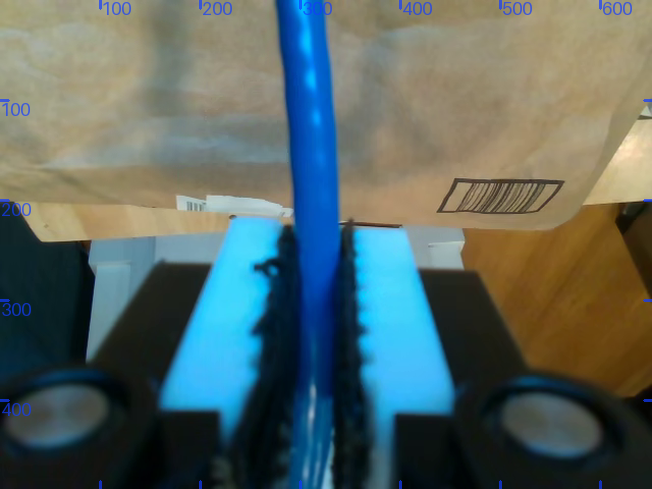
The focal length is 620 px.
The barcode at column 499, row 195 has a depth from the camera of 39.3 centimetres.
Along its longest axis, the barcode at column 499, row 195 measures 7.1 centimetres.
